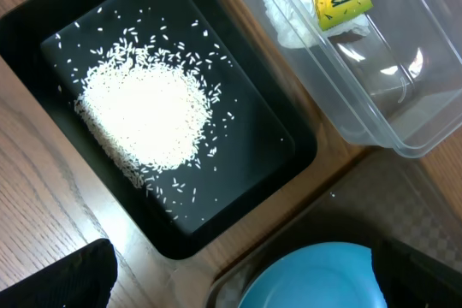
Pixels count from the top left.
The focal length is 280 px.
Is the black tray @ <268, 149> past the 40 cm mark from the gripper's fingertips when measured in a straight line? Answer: No.
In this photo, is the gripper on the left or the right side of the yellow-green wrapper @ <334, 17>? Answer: left
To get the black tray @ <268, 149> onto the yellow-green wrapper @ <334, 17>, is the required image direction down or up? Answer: up
